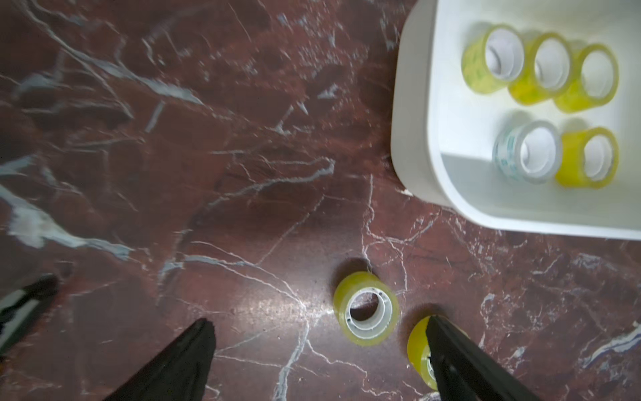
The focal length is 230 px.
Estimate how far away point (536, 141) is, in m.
0.18
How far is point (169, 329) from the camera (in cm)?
15.4
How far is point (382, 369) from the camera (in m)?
0.19
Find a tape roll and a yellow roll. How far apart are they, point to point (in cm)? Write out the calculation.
Tape roll: pixel (368, 331), depth ≈ 16.6 cm
Yellow roll: pixel (544, 81), depth ≈ 18.1 cm
Offset in the image plane ≈ 23.2 cm
Depth offset = 18.1 - 16.6 = 1.5 cm
Straight-line distance = √(offset in the image plane² + depth offset²) = √(23.2² + 1.5²) = 23.2 cm
